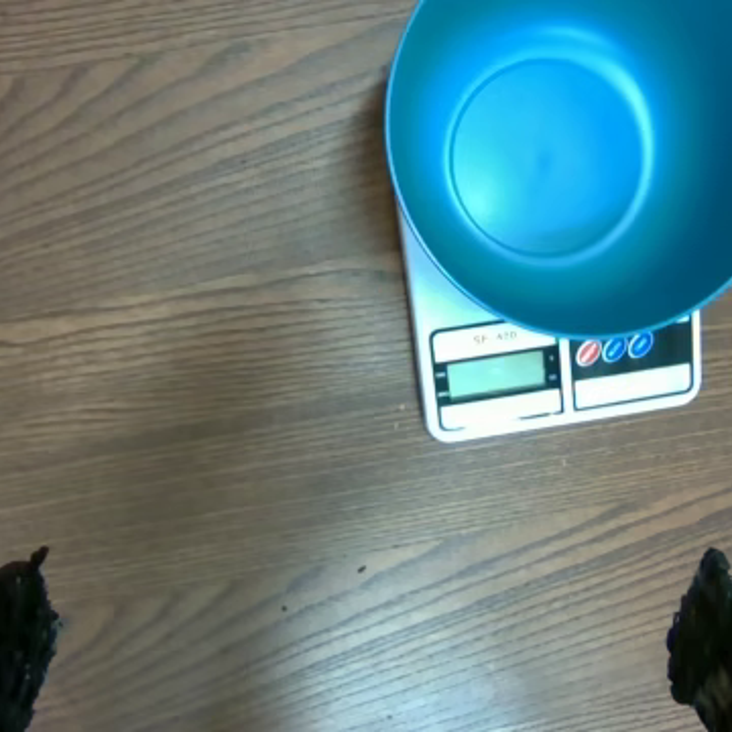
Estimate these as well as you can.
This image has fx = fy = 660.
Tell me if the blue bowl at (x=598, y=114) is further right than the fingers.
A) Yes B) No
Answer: A
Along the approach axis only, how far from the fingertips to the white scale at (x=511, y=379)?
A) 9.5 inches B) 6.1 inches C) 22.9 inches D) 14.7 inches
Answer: A
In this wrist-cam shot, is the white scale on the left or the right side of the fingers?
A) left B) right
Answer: B
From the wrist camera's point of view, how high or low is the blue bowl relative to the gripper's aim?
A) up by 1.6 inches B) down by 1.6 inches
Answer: A
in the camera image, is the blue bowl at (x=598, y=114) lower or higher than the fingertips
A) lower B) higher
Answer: B
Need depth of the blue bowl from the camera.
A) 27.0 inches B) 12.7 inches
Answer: B
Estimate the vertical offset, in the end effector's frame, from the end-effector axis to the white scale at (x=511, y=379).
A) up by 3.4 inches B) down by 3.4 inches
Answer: B
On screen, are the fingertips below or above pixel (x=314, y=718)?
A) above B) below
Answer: A
